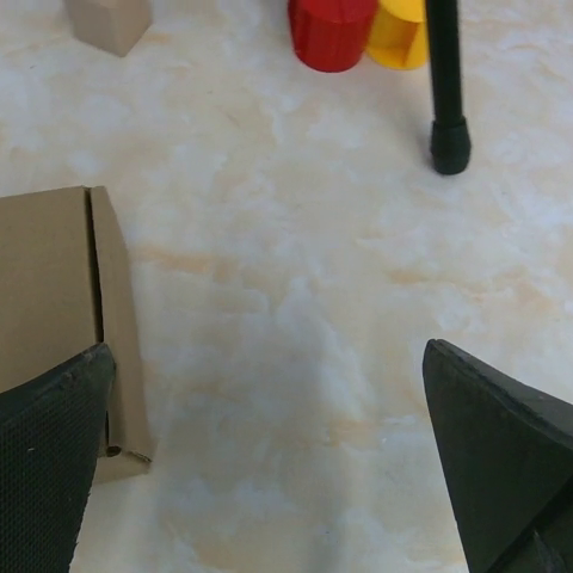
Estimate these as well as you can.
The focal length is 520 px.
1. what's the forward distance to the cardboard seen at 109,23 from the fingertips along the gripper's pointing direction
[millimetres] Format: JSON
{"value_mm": 190}
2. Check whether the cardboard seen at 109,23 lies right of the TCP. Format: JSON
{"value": false}
